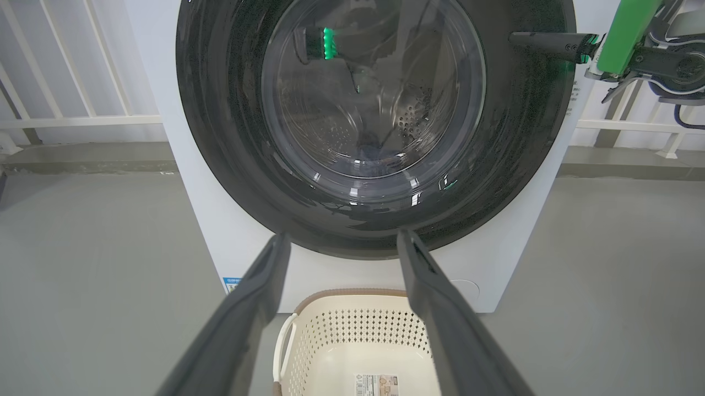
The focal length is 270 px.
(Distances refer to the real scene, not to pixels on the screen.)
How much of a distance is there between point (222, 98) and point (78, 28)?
1215 millimetres

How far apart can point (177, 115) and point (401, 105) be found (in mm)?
304

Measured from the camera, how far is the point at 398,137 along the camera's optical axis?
0.390 metres

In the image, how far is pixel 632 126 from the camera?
3.731 ft

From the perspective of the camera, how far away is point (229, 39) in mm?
294

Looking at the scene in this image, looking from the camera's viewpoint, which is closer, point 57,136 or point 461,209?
point 461,209

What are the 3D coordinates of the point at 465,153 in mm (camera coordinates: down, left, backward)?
(-54, -158, -368)

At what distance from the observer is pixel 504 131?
33.0 centimetres

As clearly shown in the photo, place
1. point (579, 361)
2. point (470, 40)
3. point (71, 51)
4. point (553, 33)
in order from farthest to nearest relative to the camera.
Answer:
1. point (71, 51)
2. point (579, 361)
3. point (470, 40)
4. point (553, 33)

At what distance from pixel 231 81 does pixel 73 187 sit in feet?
4.194

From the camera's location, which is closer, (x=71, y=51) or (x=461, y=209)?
(x=461, y=209)

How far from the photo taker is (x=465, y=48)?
1.048 ft

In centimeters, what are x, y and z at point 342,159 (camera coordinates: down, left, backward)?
(-5.1, 1.4, -41.1)

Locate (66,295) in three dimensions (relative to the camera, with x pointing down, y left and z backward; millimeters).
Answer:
(252, 695, -617)

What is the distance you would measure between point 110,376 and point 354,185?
57.4cm

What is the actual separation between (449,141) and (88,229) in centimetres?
111.0

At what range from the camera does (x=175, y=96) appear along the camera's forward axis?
341mm

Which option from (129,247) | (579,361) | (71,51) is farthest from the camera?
(71,51)

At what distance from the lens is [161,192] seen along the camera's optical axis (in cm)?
103.0

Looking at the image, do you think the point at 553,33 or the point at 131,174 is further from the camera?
the point at 131,174

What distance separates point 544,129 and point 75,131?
179.2 centimetres

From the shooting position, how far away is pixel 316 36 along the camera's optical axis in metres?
0.321

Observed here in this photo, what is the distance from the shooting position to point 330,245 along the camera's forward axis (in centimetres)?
42.1
